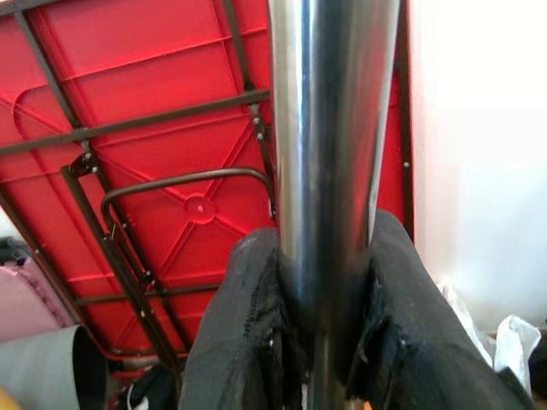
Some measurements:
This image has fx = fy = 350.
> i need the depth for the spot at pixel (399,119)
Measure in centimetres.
63.1cm
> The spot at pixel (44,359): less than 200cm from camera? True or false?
true
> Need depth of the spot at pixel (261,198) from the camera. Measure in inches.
28.4in
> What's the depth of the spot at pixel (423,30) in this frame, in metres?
0.602m
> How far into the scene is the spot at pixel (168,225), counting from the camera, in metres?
0.781m
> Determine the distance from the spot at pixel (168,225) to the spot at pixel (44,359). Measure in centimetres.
47.8cm
